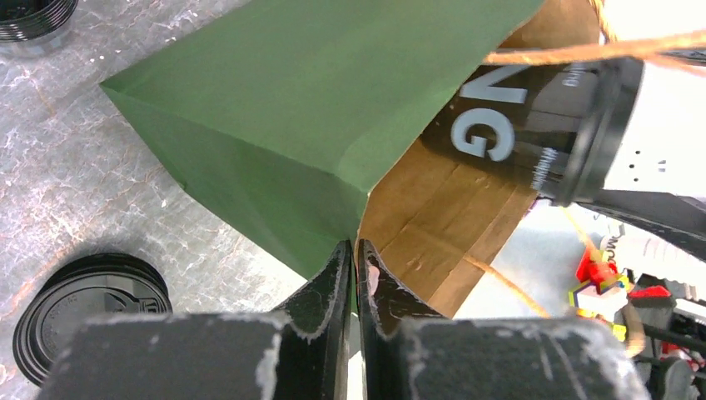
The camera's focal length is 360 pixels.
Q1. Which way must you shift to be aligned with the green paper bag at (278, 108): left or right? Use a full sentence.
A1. The lateral correction needed for the green paper bag is to the left.

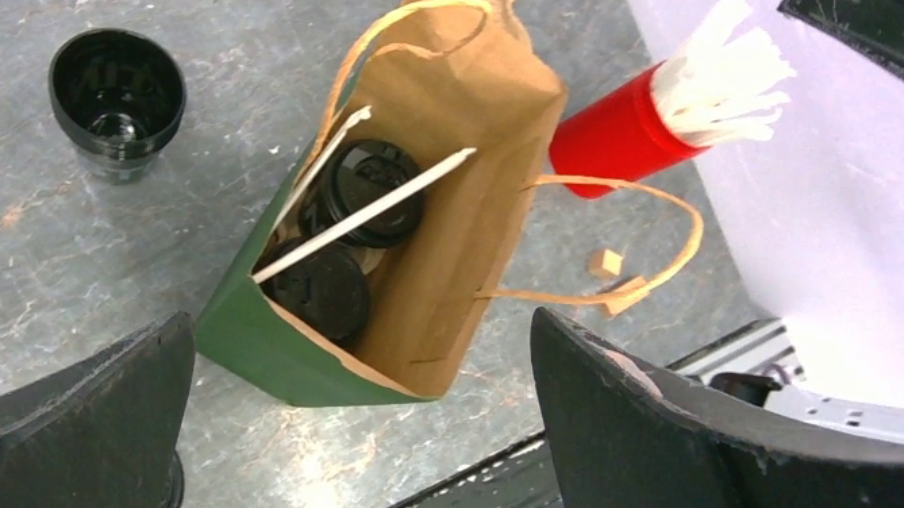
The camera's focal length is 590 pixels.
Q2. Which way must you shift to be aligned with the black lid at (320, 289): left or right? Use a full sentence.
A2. The lateral correction needed for the black lid at (320, 289) is to the left.

